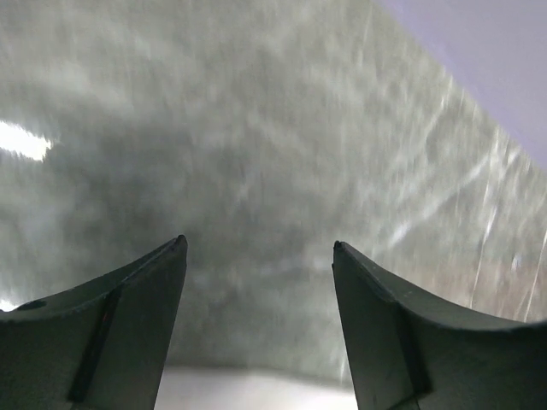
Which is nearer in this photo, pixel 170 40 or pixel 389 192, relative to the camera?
pixel 170 40

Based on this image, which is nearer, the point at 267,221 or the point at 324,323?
the point at 267,221

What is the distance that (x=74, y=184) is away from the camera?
0.134 meters

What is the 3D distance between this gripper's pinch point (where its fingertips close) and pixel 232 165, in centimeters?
4.4

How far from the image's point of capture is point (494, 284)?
28.9 centimetres

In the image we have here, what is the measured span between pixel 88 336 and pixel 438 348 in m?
0.070

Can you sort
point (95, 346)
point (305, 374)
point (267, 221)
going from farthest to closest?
1. point (305, 374)
2. point (267, 221)
3. point (95, 346)

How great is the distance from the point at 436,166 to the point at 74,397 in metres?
0.239

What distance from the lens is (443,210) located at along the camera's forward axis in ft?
0.802

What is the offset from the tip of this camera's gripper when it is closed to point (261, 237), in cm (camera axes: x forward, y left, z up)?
(2.7, 0.0, 0.2)

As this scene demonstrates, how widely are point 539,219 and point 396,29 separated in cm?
24.0

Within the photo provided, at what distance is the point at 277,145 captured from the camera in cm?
17.5

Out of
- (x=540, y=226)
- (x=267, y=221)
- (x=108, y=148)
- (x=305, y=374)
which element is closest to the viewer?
(x=108, y=148)

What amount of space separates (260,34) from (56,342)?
154mm

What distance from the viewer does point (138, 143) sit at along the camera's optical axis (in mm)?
144

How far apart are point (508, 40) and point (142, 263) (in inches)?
9.25

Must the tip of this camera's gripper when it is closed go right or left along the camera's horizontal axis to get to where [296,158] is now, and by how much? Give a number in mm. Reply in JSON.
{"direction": "right", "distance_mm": 19}

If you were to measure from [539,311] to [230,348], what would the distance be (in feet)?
1.094

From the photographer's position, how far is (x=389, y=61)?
20.4 centimetres

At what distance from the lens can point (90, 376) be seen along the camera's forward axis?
73 mm

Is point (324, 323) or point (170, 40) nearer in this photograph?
point (170, 40)

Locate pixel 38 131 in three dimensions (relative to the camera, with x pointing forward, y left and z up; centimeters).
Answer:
(12.7, 9.0, 2.9)

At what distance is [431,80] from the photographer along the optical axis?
223 mm

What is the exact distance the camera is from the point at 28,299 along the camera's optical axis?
13.1 centimetres

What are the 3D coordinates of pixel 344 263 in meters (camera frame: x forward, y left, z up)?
(0.126, -0.027, -0.021)

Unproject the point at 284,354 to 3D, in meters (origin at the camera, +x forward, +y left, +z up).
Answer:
(0.192, -0.007, -0.085)

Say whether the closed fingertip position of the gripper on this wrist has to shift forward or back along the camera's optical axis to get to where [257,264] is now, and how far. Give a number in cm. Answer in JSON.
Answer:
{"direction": "forward", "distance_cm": 2.8}
